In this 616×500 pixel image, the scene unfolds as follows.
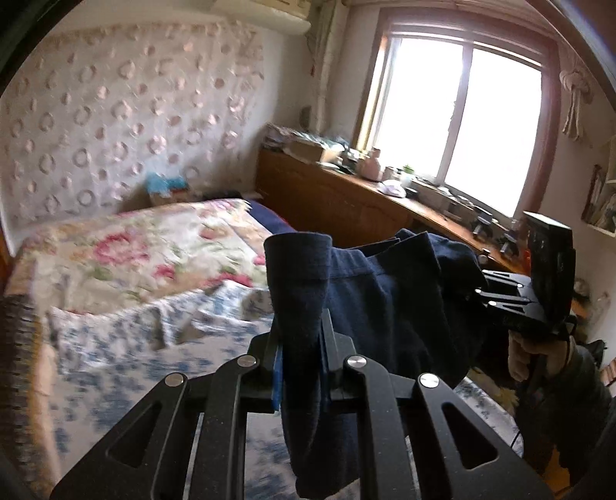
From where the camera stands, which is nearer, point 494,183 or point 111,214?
point 494,183

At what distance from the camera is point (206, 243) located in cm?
89.5

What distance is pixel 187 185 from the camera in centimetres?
154.5

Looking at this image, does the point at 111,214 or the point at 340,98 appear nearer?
the point at 111,214

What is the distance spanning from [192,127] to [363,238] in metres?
1.48

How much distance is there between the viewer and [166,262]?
29.06 inches

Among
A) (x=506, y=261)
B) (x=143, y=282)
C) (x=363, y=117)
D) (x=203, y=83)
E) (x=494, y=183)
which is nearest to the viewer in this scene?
(x=143, y=282)

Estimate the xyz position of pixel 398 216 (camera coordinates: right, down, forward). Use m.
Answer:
(0.545, -0.248, 1.259)

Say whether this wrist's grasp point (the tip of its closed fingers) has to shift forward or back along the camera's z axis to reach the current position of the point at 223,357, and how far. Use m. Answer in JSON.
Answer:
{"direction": "forward", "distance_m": 0.134}

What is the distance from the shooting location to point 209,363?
0.827ft

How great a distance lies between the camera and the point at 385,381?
0.220ft

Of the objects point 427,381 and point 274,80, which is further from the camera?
point 274,80

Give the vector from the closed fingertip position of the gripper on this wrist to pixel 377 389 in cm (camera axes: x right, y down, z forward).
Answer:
(2.4, 0.5, -6.7)

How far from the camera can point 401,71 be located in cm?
132.4

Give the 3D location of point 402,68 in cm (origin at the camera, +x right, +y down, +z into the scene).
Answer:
(79.8, -152.1, 130.8)

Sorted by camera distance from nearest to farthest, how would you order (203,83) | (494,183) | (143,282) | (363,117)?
(143,282) → (494,183) → (203,83) → (363,117)

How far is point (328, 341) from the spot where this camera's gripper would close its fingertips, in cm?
3.9

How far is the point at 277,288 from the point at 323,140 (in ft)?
5.80

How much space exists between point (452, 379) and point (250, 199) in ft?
6.68

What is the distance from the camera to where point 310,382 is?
97 millimetres

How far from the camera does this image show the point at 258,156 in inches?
78.03

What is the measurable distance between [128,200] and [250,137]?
3.719 ft

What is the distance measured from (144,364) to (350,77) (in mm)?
2198

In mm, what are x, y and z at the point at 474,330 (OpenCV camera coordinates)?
(141, 57, 152)

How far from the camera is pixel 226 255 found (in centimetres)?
86.2

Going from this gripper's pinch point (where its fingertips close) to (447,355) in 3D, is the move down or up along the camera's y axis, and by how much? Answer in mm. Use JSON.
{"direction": "down", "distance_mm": 37}

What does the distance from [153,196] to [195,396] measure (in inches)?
66.68
